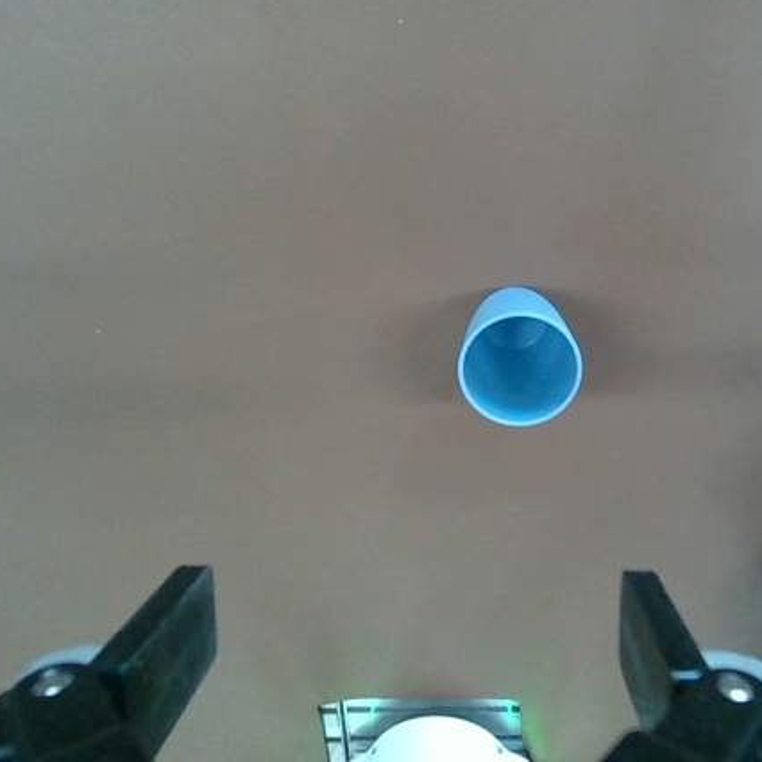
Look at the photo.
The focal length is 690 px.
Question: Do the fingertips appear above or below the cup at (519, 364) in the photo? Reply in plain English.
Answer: The fingertips appear below the cup at (519, 364) in the photo.

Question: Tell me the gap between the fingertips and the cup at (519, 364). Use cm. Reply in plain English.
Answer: The Euclidean distance from the gripper fingertips to the cup at (519, 364) is 36.5 cm.

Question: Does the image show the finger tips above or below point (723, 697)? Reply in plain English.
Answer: In the image, the finger tips are above point (723, 697).

